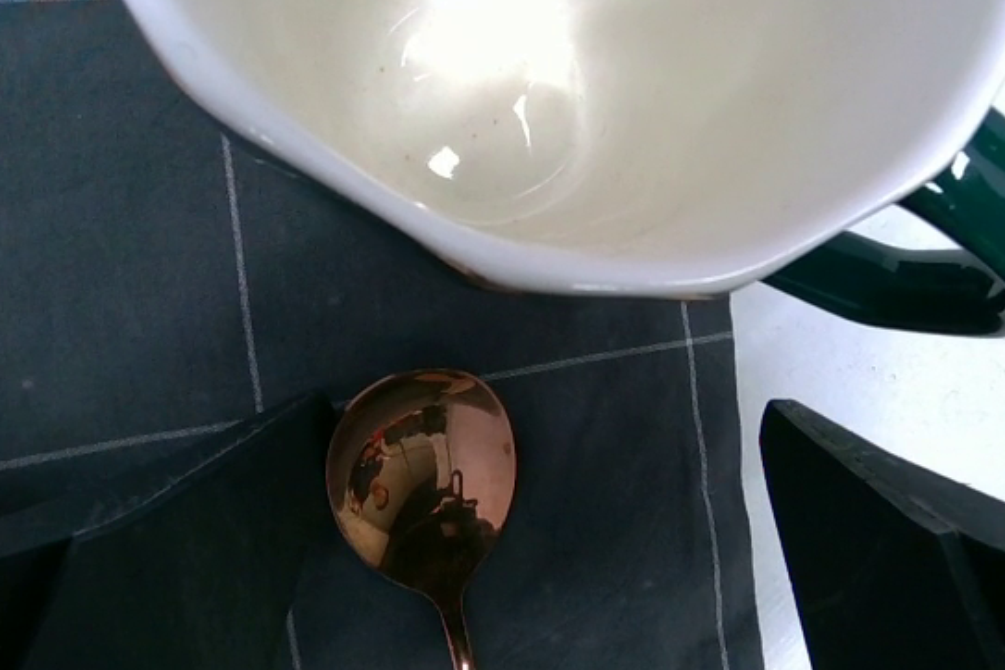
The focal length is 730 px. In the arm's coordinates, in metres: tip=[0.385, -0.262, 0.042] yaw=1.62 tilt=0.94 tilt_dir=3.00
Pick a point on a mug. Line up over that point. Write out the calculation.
Mug: at (600, 62)
Spot straight below the gripper: (533, 409)
Gap right in the image: about 0.012 m
Gap up in the image: about 0.077 m
Image right, in the arm's axes = (cos(yaw), sin(yaw)) = (cos(1.62), sin(1.62)) = (-0.049, 0.999)
Image up, in the arm's axes = (-sin(yaw), cos(yaw)) = (-0.999, -0.049)
Move = gap right * image right + gap up * image up = 0.012 * (-0.049, 0.999) + 0.077 * (-0.999, -0.049) = (-0.078, 0.008) m
Goal = tip + move = (0.385, -0.262) + (-0.078, 0.008) = (0.307, -0.254) m
Distance to move = sqrt((-0.078)^2 + 0.008^2) = 0.078 m
Already lined up (within 0.02 m)? 0.078 >= 0.02, so no
